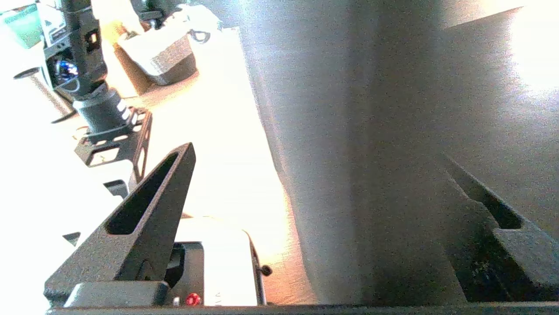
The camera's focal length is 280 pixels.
* **the surface at (161,175) range from camera:** 9.5 cm.
